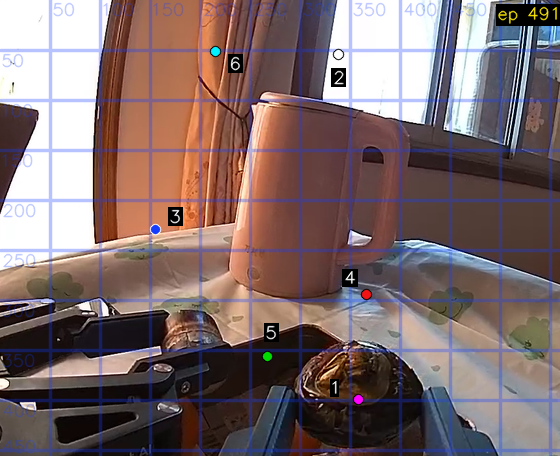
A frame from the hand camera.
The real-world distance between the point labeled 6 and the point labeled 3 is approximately twenty inches.
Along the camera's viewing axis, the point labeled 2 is forty-nine inches out.
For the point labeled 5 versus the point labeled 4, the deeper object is the point labeled 4.
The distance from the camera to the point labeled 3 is forty-three inches.
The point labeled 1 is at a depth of four inches.
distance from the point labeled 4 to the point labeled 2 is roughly forty-one inches
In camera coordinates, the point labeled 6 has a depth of thirty-seven inches.
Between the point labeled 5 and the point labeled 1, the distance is seven inches.
